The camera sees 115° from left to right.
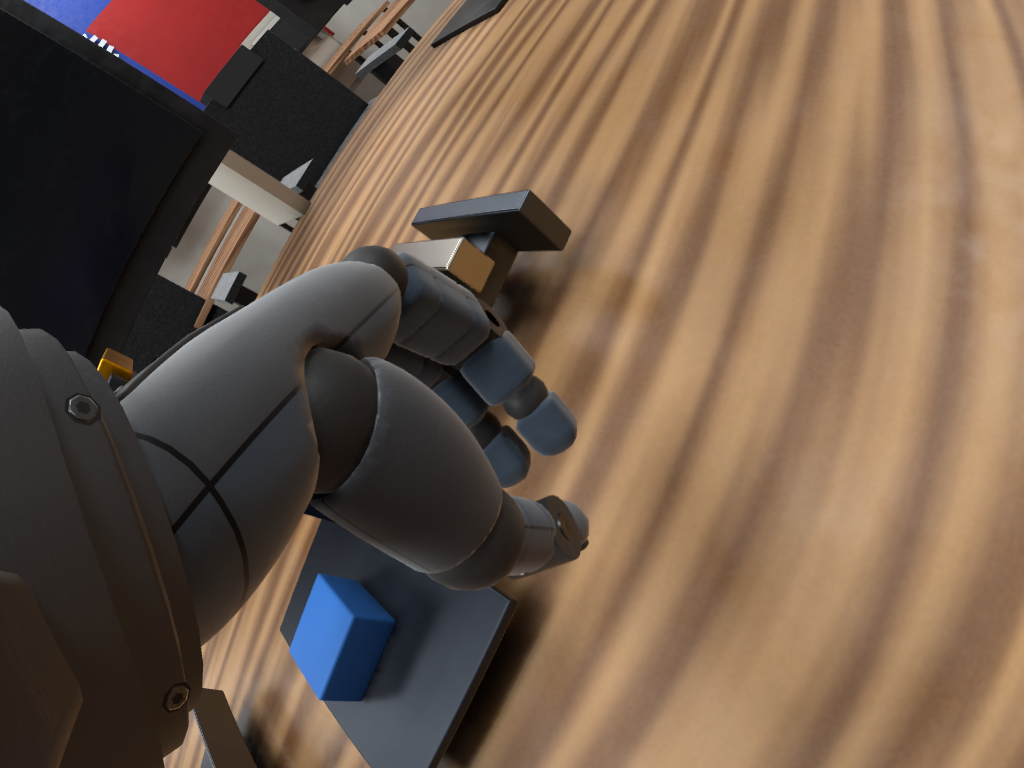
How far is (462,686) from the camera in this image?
211 mm

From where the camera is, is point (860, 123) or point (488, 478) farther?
point (860, 123)

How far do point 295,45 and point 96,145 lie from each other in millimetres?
2900

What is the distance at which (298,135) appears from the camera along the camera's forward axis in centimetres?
163.0

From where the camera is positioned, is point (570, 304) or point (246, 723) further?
point (246, 723)

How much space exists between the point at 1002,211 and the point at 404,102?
2.805ft

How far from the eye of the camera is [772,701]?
0.152m

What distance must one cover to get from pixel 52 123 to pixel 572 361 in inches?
28.19

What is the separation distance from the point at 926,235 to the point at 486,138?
1.411ft

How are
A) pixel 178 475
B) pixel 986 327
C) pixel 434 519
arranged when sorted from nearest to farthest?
pixel 178 475, pixel 434 519, pixel 986 327

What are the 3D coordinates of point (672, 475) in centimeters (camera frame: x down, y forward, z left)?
(4.2, 22.4, -7.4)

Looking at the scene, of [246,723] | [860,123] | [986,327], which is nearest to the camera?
[986,327]

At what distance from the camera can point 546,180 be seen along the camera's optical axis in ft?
1.268

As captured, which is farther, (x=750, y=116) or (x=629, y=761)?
(x=750, y=116)

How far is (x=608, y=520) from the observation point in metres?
0.237

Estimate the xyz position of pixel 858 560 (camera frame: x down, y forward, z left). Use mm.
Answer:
(67, 155, -132)

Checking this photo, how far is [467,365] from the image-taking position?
0.484 ft

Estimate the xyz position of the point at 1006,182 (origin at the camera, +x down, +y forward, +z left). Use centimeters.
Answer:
(-9.7, 14.8, -23.8)

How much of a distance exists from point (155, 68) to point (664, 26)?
131.22 inches

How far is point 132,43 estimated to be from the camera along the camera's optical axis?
199.1 centimetres

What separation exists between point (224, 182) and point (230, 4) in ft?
9.335

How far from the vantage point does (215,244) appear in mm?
2300

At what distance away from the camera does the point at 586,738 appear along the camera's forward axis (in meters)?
0.193
